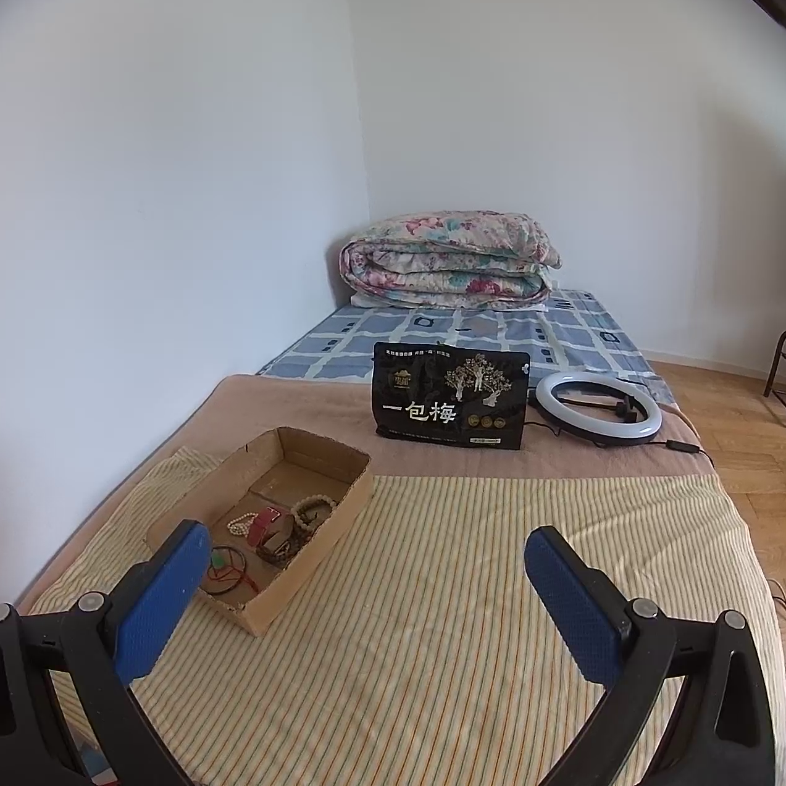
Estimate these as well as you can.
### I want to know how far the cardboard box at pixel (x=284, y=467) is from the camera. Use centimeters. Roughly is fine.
55cm

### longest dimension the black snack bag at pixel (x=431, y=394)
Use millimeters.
233mm

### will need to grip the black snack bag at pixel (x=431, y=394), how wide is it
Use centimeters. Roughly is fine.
15cm

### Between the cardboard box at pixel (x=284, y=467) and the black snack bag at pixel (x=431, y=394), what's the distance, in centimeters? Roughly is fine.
24cm

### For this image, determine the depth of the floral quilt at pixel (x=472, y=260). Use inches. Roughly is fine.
45in

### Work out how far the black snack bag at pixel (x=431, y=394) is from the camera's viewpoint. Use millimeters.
561mm

